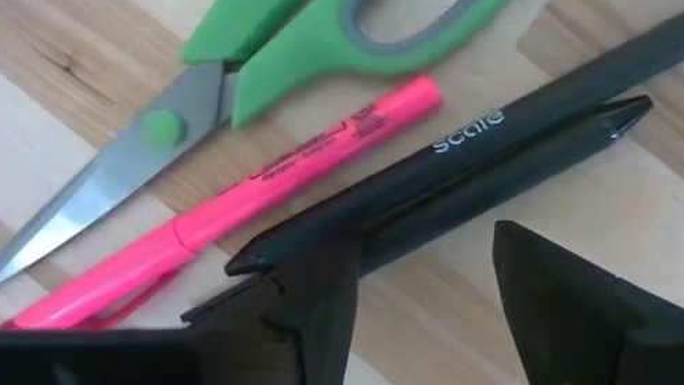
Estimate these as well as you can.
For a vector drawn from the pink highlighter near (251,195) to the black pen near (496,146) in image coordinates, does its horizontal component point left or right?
right
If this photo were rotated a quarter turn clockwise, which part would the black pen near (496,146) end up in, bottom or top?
bottom
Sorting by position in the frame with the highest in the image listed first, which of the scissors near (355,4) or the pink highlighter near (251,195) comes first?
the scissors
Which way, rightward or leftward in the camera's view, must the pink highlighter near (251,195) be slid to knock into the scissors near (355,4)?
rightward
